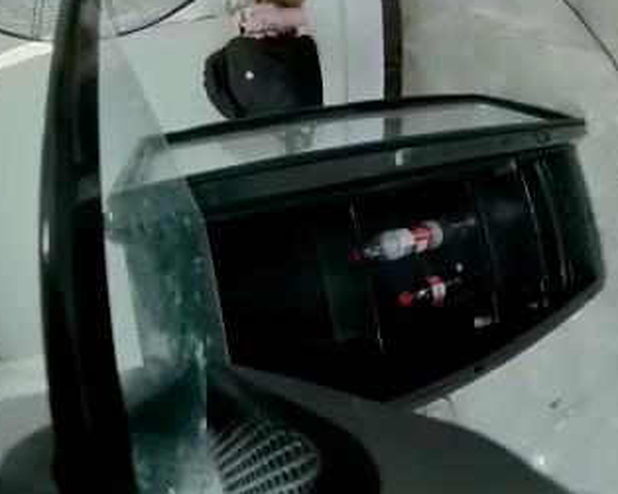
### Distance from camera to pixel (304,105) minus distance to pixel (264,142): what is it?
43 cm

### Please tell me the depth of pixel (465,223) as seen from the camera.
75 cm

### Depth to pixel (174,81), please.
104 cm

